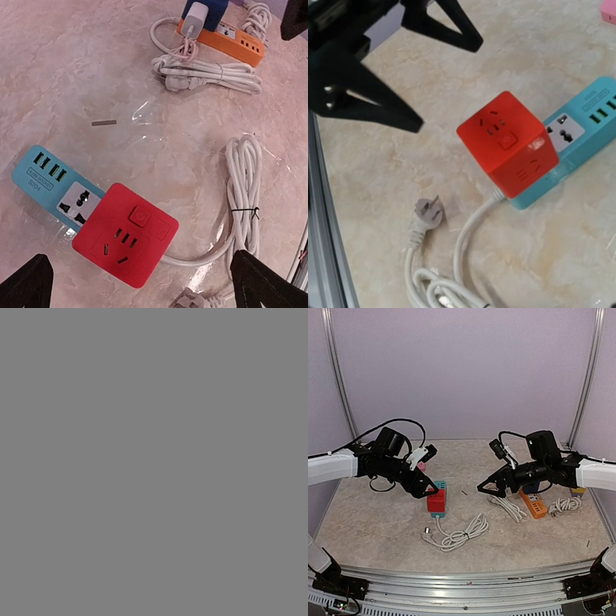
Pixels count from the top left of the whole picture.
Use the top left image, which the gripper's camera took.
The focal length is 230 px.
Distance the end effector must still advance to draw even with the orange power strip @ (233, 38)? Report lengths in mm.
317 millimeters.
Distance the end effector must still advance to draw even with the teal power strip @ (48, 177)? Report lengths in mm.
120 millimeters.
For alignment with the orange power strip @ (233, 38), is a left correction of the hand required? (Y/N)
N.
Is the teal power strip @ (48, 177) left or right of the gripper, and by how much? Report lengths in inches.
3.5 inches to the left.
